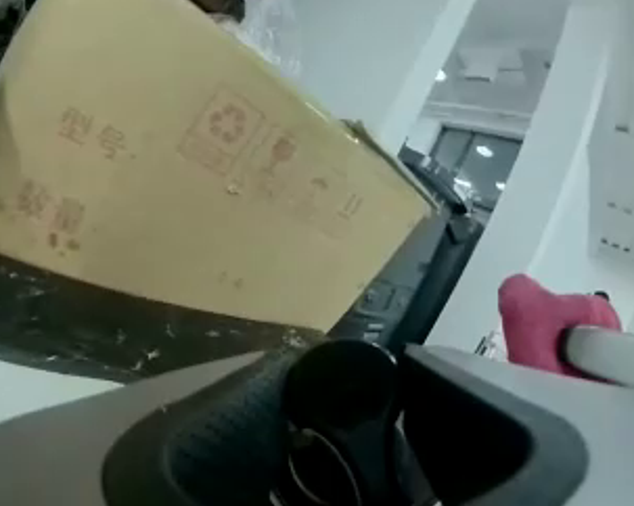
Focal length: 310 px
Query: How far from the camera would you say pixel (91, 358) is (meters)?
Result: It's 0.199 metres away.
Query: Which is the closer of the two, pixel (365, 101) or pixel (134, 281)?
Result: The nearer one is pixel (134, 281).
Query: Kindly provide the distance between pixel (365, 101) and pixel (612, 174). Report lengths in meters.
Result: Estimated: 3.673 metres.
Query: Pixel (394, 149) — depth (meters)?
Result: Around 0.715 metres.
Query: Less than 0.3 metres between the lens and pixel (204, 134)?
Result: Yes.
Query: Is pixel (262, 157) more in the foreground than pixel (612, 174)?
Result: Yes.
